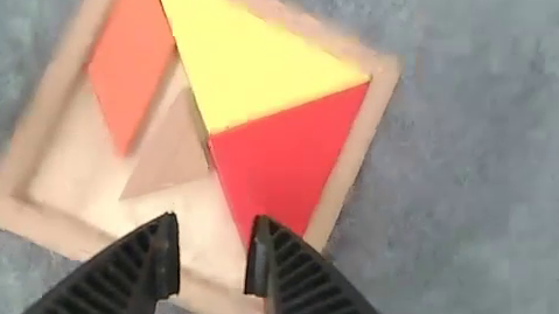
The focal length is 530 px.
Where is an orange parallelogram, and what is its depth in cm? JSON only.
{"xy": [130, 60], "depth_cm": 19.4}
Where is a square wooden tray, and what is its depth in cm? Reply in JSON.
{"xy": [76, 179], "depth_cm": 19.8}
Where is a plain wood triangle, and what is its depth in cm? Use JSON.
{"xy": [173, 154], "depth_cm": 19.7}
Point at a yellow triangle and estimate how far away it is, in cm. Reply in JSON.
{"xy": [244, 55], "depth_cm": 20.1}
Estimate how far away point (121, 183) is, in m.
0.200
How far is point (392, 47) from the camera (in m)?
0.218
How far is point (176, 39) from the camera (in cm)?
19.8
